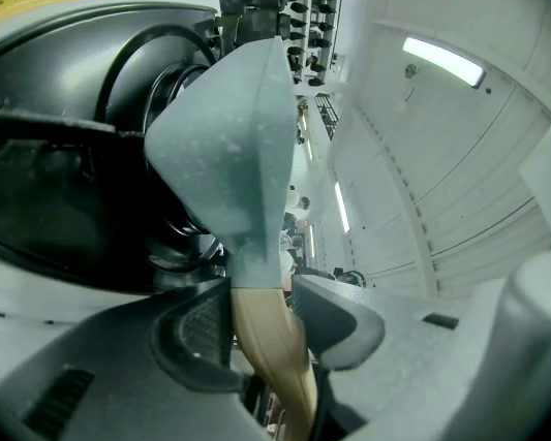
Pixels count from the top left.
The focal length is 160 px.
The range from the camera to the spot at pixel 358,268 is 309.5cm.
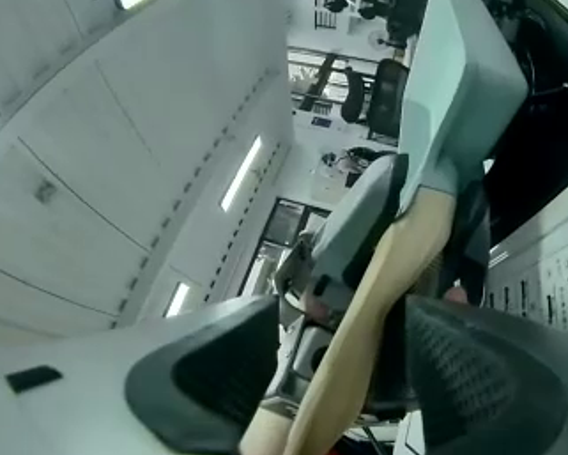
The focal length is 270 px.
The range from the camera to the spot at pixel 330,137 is 438.9cm.
